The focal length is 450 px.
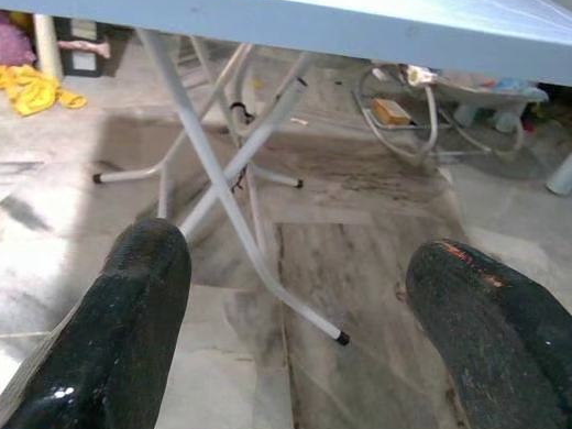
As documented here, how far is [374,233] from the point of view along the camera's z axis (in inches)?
50.18

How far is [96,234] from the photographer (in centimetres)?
105.1

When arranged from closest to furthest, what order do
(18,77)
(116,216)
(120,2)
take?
(120,2)
(116,216)
(18,77)

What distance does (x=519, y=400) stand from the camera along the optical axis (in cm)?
6.5

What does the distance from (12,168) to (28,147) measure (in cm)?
9.9

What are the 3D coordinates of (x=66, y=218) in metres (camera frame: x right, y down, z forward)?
(-0.533, 0.009, 1.072)

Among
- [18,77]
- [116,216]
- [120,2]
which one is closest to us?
[120,2]

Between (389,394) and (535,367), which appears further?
(389,394)

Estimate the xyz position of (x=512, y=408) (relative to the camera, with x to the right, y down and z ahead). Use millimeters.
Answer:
(34, 30, 67)

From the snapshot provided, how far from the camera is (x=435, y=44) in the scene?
0.411m

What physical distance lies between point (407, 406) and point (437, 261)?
92.9cm

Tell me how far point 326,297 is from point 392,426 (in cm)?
31.6

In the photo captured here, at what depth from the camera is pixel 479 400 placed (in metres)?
0.077

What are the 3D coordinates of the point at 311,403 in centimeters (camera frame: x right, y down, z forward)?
(5.1, 37.5, 87.5)

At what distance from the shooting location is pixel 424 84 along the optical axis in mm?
1510

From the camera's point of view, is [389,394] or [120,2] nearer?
[120,2]

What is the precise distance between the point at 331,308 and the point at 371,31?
0.757 meters

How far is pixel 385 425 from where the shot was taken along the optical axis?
874mm

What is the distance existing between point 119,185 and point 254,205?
1.202ft

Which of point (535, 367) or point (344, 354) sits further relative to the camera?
point (344, 354)

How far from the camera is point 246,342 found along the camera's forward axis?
0.935 m

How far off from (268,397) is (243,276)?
0.295m

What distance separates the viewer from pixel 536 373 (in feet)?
0.205
